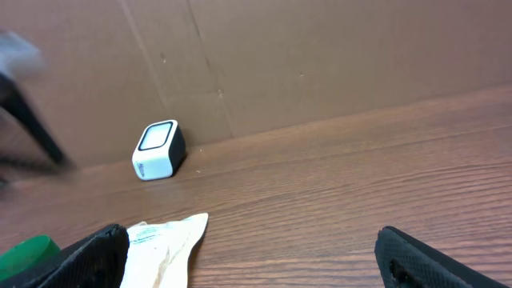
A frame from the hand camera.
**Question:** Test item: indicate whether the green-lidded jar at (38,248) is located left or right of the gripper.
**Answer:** left

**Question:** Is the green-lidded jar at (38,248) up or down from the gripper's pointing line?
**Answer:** down

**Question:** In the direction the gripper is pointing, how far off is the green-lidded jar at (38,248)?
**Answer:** approx. 14.8 cm

